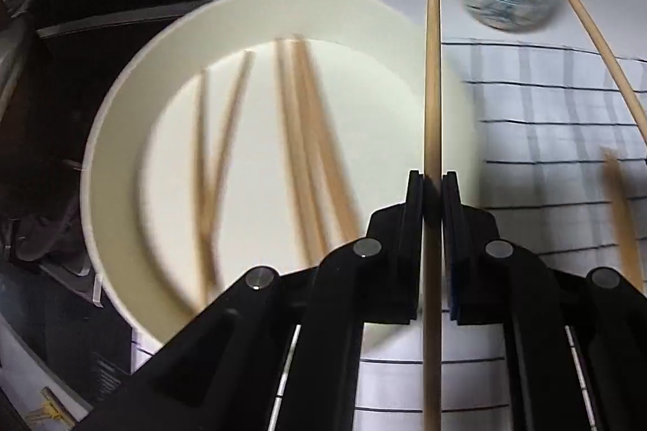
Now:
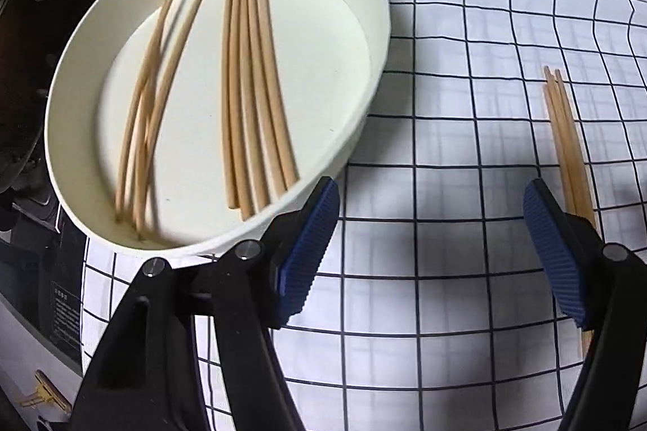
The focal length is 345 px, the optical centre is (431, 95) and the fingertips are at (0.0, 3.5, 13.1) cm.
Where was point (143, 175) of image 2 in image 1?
[204, 266]
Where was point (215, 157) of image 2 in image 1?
[288, 248]
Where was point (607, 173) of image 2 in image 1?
out of view
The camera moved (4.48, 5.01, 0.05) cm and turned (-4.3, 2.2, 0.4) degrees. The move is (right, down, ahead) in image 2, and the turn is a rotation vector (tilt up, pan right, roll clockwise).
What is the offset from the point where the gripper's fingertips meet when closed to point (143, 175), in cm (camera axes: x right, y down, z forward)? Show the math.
Same point in image 1: (204, 266)
Lens distortion: too large to triangulate
Depth by eye ≈ 17.8 cm
Right of the camera ≈ -20.7 cm
Down from the camera ≈ 5.8 cm
From the fingertips = (right, down, depth) − fingertips = (-20.7, 5.8, 17.8) − (0.0, 3.5, 13.1) = (-20.7, 2.3, 4.7) cm
Is that point where the fingertips would close? no
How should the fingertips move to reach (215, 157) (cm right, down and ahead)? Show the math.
Same point in image 1: (288, 248)
Lens distortion: too large to triangulate
Depth by eye ≈ 20.0 cm
Right of the camera ≈ -14.8 cm
Down from the camera ≈ 4.3 cm
From the fingertips = (right, down, depth) − fingertips = (-14.8, 4.3, 20.0) − (0.0, 3.5, 13.1) = (-14.8, 0.8, 6.9) cm
Is that point where the fingertips would close? no
